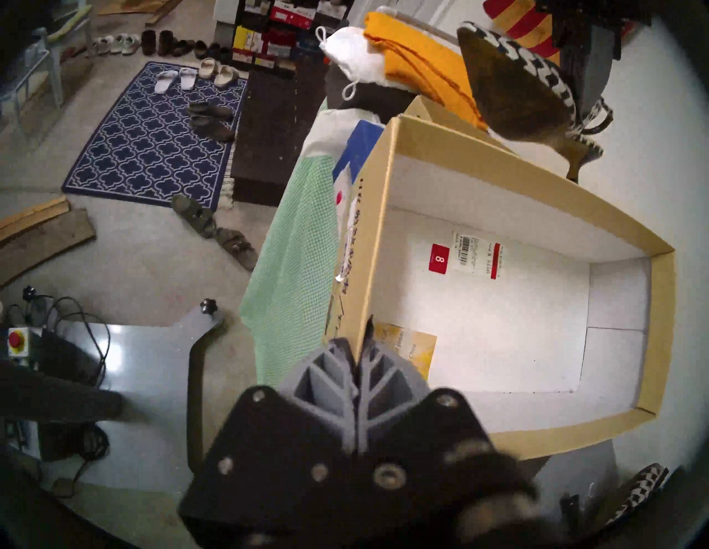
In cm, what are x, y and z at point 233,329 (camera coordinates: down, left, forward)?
(24.6, 47.4, 105.5)

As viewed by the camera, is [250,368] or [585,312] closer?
[585,312]

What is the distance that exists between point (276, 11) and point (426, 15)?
0.957m

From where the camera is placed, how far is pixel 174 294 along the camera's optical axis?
3.342 feet

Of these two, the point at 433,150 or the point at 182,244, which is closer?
the point at 433,150

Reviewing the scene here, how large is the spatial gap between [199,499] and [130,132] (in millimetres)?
1804

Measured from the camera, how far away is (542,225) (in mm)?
211

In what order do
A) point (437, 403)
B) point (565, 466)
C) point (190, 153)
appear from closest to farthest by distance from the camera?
point (437, 403)
point (565, 466)
point (190, 153)

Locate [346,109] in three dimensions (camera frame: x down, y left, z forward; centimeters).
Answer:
(-23.3, 0.7, 38.0)

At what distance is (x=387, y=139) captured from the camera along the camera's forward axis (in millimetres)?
131

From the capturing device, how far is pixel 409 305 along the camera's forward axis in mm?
220

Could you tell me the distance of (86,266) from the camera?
901 millimetres

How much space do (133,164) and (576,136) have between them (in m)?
1.630

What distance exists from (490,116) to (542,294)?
0.178 m

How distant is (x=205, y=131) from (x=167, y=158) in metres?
0.274

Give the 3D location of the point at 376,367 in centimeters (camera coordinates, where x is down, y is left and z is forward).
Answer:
(3.6, -0.9, 9.7)

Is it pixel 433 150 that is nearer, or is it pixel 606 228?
pixel 433 150

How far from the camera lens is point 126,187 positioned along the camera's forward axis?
109.8 cm

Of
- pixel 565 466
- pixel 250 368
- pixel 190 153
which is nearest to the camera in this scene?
pixel 565 466

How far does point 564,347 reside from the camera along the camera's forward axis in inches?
10.03

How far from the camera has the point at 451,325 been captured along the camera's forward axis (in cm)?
22.8

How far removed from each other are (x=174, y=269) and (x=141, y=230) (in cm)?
23.9

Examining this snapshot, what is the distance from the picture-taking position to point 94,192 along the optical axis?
3.351 feet
